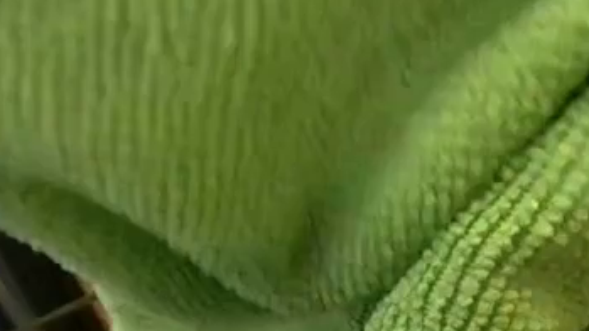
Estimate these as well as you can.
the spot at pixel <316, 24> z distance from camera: 8.2 centimetres
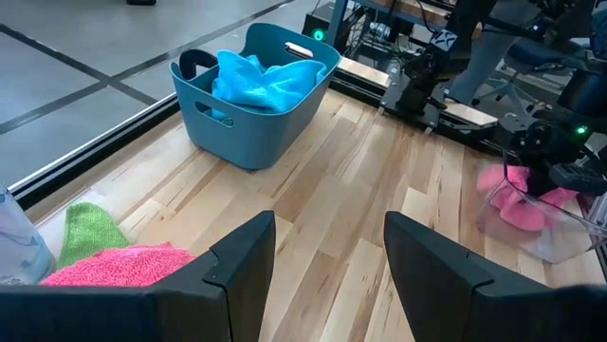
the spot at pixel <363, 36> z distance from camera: 253.2 centimetres
